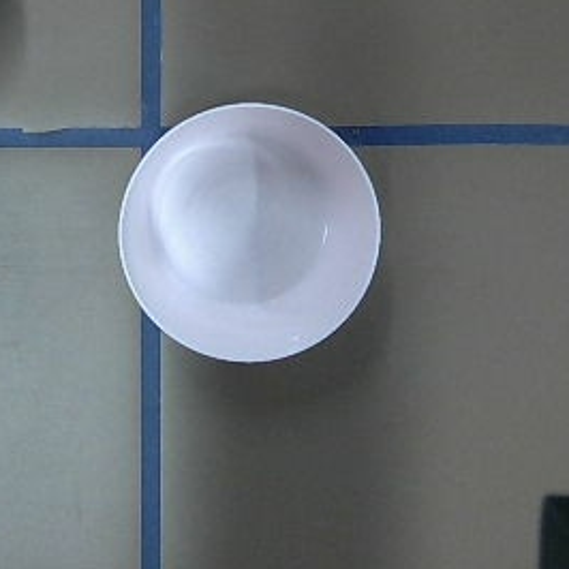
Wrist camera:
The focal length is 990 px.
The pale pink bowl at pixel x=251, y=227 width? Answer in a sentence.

The pale pink bowl at pixel x=251, y=227 is roughly 12.0cm across.

